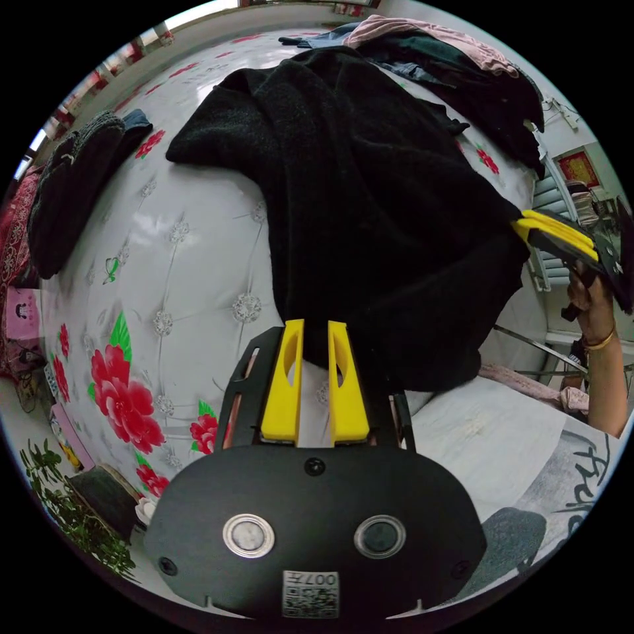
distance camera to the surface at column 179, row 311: 206 mm
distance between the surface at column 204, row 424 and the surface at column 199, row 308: 169 mm
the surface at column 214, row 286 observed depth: 209 mm
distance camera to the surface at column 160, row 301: 201 mm
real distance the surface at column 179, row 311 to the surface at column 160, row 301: 40 mm
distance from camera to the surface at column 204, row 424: 215 mm
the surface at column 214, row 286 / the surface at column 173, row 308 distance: 70 mm
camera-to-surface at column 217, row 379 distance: 215 mm
